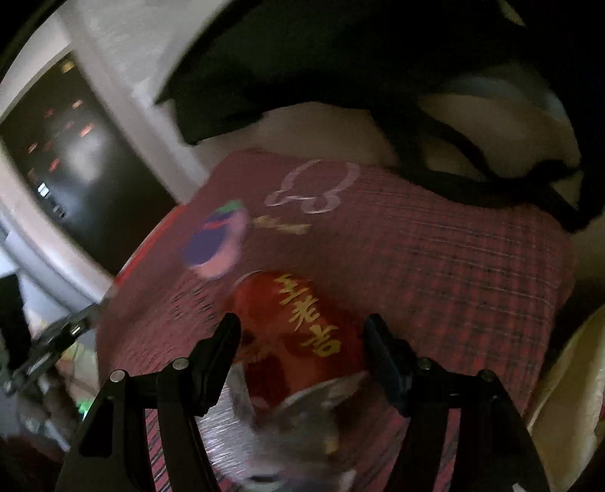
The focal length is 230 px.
Query: What is the true 3D distance from the surface at x=210, y=162 to the surface at x=473, y=337? No need to be exact. Spell it out.
Result: Seventy-five centimetres
Query: depth from camera for the surface at x=115, y=255
No need to be exact. Spell it out.
Result: One hundred seventy-four centimetres
Query: How far is the surface at x=210, y=162 from where the picture was taken? No need to be exact. Spell it out.
Result: Sixty-five centimetres
Query: Estimate the distance that separates the surface at x=343, y=248 and the surface at x=408, y=177. No need to be exact. Spell it out.
Result: Eleven centimetres
Query: Say how far the surface at x=315, y=145 is from the surface at x=115, y=255. No need to be exact. Spell it out.
Result: Two hundred thirty-three centimetres
Query: Which has the larger distance to the camera, the surface at x=315, y=145 or the surface at x=404, y=433?
Result: The surface at x=315, y=145
Query: which one closer to camera, the surface at x=473, y=337 or the surface at x=343, y=248?
Result: The surface at x=473, y=337
Query: Can you tell how far the surface at x=408, y=177 is from the camera? No need to be exact. Spell it out.
Result: Twenty-two centimetres
